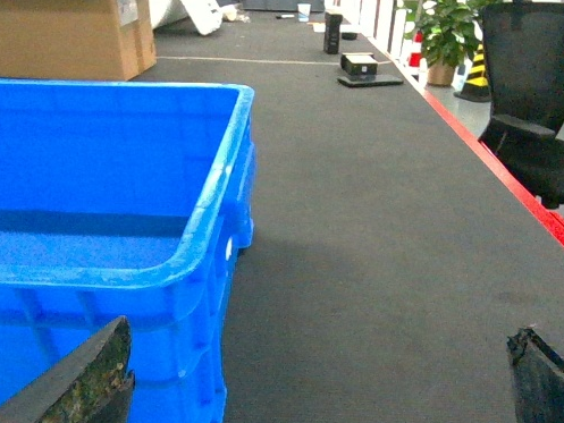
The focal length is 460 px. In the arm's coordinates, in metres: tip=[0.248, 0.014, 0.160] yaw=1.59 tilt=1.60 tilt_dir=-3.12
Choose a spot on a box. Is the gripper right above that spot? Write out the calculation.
Box: pixel (42, 321)
Going straight down, the gripper lands: below the picture
Offset right in the picture ~ -0.121 m
Offset up in the picture ~ 0.086 m
Picture right, in the arm's axes = (cos(yaw), sin(yaw)) = (cos(1.59), sin(1.59)) = (-0.019, 1.000)
Picture up, in the arm's axes = (-sin(yaw), cos(yaw)) = (-1.000, -0.019)
Move = offset right * picture right + offset up * picture up = -0.121 * (-0.019, 1.000) + 0.086 * (-1.000, -0.019) = (-0.084, -0.123) m
New position = tip + move = (0.248, 0.014) + (-0.084, -0.123) = (0.164, -0.109) m
Length of the move = sqrt((-0.084)**2 + (-0.123)**2) = 0.149 m
Lined up (within 0.02 m)? 0.149 >= 0.02, so no
